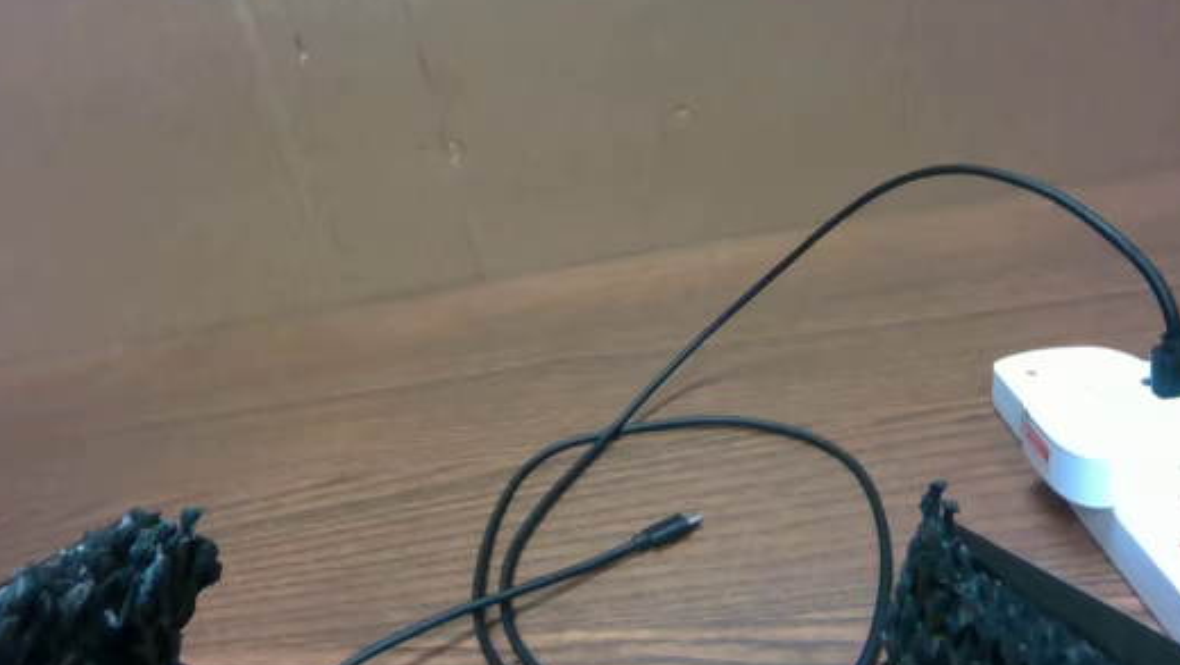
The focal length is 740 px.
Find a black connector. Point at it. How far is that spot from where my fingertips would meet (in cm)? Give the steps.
Where the fingertips would meet: pixel (550, 553), depth ≈ 9.5 cm
Black connector: pixel (1176, 380), depth ≈ 26.1 cm
Ahead = object depth - fingertip depth = 26.1 - 9.5 = 16.6 cm
Right of the fingertips ≈ 22.4 cm
Down from the fingertips ≈ 0.0 cm
Total distance = √(ahead² + right² + down²) = √(16.6² + 22.4² + 0.0²) = 27.9 cm
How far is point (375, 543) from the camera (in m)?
0.38
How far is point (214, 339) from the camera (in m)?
0.69
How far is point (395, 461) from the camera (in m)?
0.45
